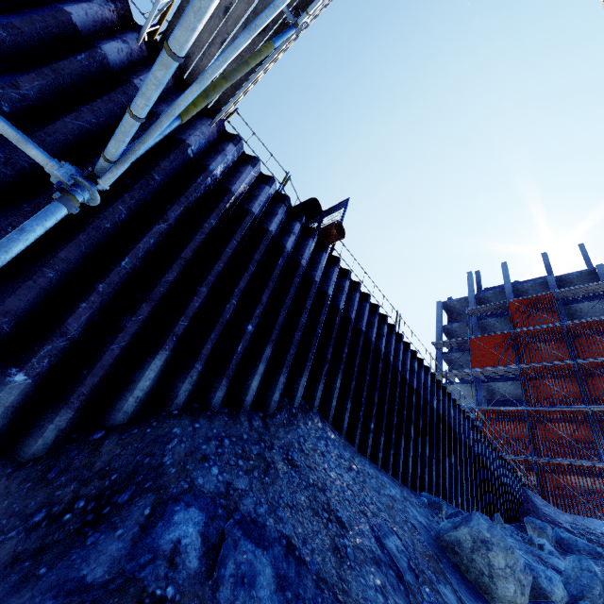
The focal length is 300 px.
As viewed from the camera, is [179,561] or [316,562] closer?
[179,561]

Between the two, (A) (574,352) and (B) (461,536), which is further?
(A) (574,352)

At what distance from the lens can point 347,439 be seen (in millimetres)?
6402

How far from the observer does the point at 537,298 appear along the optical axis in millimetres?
30625

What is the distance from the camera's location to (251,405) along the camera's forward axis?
4.80 meters

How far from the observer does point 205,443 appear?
3527 millimetres

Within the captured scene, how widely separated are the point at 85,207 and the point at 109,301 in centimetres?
123

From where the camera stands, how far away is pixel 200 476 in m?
3.05

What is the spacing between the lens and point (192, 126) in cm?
523

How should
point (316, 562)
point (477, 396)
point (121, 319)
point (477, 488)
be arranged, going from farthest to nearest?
point (477, 396), point (477, 488), point (121, 319), point (316, 562)

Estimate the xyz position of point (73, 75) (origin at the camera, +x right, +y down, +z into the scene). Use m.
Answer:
(-2.96, -2.93, 3.90)

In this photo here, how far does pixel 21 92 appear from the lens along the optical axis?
3.41 metres

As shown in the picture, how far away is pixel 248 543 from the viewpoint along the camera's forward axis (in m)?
2.64

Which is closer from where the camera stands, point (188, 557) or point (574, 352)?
point (188, 557)

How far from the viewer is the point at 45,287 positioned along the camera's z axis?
3.18 metres

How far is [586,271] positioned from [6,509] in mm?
43523

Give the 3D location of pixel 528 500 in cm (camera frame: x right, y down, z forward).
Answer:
(1134, 997, 1516)

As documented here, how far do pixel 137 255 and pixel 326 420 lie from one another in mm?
4401

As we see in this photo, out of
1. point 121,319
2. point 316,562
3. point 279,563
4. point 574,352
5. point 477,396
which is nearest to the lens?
point 279,563

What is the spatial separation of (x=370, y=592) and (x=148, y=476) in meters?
2.40

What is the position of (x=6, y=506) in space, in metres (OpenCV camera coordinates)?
(-2.36, 1.63, 2.41)

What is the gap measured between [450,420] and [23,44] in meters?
13.3

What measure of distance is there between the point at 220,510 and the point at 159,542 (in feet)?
1.98
